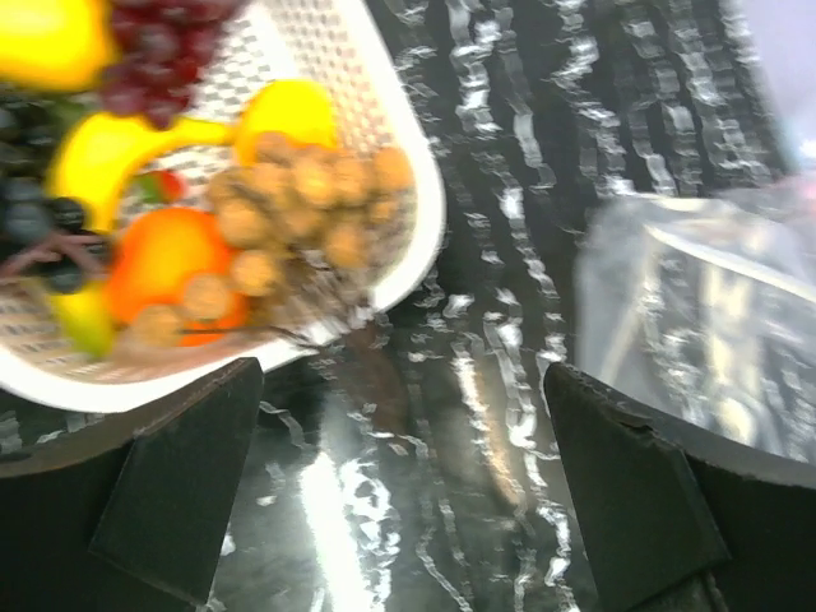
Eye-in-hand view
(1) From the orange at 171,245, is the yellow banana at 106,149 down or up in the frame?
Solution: Up
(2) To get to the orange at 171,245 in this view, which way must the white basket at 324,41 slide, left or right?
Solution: Left
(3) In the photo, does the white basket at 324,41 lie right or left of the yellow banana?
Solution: Right
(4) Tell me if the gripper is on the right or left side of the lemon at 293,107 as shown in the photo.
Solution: Right
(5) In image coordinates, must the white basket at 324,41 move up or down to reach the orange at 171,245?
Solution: Down
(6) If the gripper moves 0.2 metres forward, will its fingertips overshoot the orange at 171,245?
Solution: Yep
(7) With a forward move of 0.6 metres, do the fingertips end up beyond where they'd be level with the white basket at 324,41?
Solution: Yep
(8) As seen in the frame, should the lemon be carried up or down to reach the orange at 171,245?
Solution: Down
